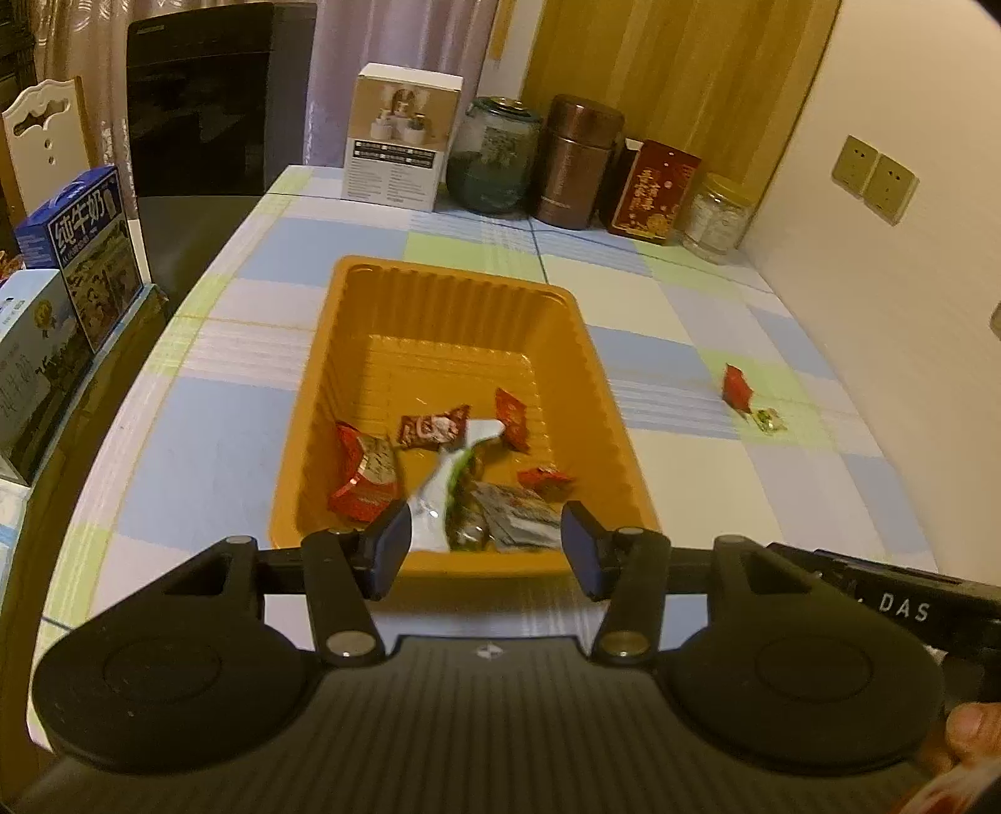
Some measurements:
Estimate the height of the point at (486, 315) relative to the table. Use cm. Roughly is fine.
About 3 cm
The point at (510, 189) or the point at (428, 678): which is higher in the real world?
The point at (428, 678)
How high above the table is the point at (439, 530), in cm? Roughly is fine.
About 4 cm
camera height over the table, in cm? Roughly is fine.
About 27 cm
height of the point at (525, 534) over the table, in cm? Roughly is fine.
About 6 cm
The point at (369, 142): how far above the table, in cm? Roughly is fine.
About 9 cm
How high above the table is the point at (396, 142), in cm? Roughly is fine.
About 10 cm
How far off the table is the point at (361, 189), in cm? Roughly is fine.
About 2 cm
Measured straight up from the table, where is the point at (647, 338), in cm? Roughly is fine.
About 0 cm
